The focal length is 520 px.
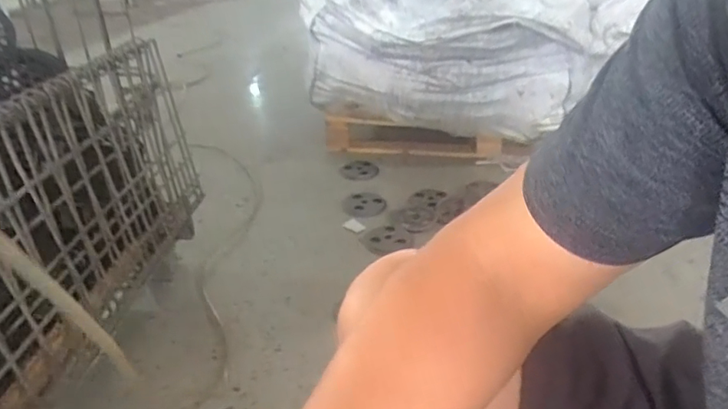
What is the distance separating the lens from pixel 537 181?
0.295 m

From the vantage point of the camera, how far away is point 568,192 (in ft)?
0.901

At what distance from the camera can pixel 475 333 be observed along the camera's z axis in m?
0.301

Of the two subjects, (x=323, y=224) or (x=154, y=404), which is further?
(x=323, y=224)

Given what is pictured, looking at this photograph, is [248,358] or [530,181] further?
[248,358]

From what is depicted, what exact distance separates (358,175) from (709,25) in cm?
142.3

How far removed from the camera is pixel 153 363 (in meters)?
0.956

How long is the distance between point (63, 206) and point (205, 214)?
0.660 meters

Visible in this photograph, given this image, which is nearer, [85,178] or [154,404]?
[85,178]

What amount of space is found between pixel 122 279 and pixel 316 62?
3.298ft

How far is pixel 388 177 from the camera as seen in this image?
5.216 ft

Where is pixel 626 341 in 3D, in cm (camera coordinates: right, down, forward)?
(19.3, 10.1, 38.1)

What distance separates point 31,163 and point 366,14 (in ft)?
3.055

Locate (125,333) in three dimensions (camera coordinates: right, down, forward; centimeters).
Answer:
(-46.4, 25.1, 100.7)

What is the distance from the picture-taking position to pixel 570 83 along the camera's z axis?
1.406 metres

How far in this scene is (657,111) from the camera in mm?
244

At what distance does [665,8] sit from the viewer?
24.1 centimetres

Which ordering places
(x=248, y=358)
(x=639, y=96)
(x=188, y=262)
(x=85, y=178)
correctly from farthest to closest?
(x=188, y=262)
(x=248, y=358)
(x=85, y=178)
(x=639, y=96)

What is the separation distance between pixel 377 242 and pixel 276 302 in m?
0.319

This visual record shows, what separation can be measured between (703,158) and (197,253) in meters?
1.195

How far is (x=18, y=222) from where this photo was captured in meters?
0.651

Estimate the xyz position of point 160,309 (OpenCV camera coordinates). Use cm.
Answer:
(-42.9, 22.1, 109.1)

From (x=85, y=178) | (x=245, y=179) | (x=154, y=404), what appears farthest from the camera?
(x=245, y=179)
